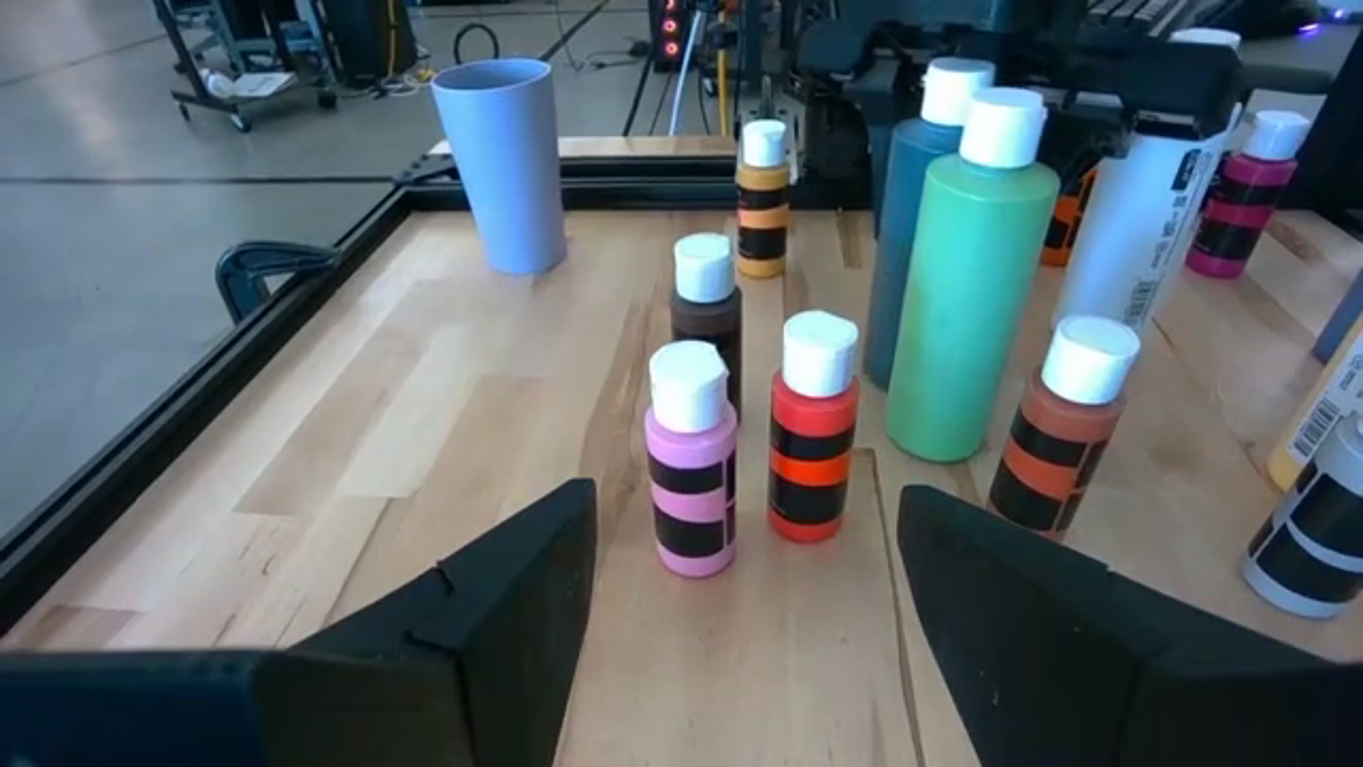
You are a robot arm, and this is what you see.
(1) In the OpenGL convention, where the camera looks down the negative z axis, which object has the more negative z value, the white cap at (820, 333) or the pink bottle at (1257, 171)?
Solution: the pink bottle
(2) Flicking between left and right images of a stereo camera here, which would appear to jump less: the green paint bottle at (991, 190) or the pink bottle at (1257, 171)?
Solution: the pink bottle
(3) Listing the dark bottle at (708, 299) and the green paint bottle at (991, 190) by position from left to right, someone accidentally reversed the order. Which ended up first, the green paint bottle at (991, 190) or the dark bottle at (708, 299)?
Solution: the green paint bottle
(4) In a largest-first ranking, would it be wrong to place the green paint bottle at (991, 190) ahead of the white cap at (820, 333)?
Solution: no
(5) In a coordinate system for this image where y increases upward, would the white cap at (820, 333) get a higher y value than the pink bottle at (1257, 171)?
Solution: no
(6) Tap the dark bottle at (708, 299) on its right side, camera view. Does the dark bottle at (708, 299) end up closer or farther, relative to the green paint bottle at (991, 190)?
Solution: farther
